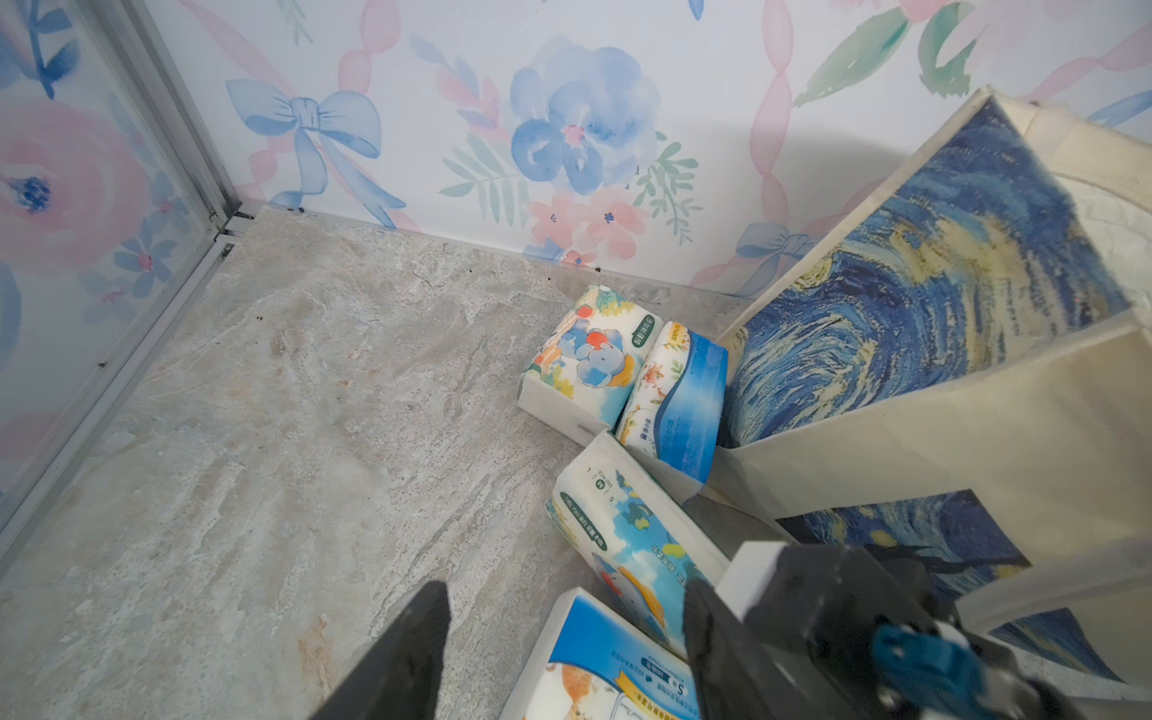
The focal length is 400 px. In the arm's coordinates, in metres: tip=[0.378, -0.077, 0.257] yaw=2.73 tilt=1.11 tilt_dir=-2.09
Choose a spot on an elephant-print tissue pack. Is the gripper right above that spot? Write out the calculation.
Elephant-print tissue pack: at (585, 356)
Spot straight below the gripper: (496, 650)
Gap right in the image ≈ 0.055 m
Gap up in the image ≈ 0.207 m
Image right, in the arm's axes = (cos(yaw), sin(yaw)) = (cos(2.73), sin(2.73)) = (-0.916, 0.400)
Image up, in the arm's axes = (-sin(yaw), cos(yaw)) = (-0.400, -0.916)
Move = gap right · image right + gap up · image up = 0.055 · (-0.916, 0.400) + 0.207 · (-0.400, -0.916) = (-0.133, -0.168) m
Target = tip + move = (0.378, -0.077) + (-0.133, -0.168) = (0.245, -0.245) m
Distance to move = √((-0.133)² + (-0.168)²) = 0.214 m
Lined up (within 0.02 m)? 0.214 ≥ 0.02, so no
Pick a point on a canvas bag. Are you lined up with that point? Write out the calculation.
Canvas bag: at (903, 299)
Spot straight below the gripper: (496, 650)
Gap right in the image ≈ 0.209 m
Gap up in the image ≈ 0.157 m
Image right, in the arm's axes = (cos(yaw), sin(yaw)) = (cos(2.73), sin(2.73)) = (-0.916, 0.400)
Image up, in the arm's axes = (-sin(yaw), cos(yaw)) = (-0.400, -0.916)
Move = gap right · image right + gap up · image up = 0.209 · (-0.916, 0.400) + 0.157 · (-0.400, -0.916) = (-0.254, -0.060) m
Target = tip + move = (0.378, -0.077) + (-0.254, -0.060) = (0.124, -0.137) m
Distance to move = √((-0.254)² + (-0.060)²) = 0.261 m
Lined up (within 0.02 m)? 0.261 ≥ 0.02, so no
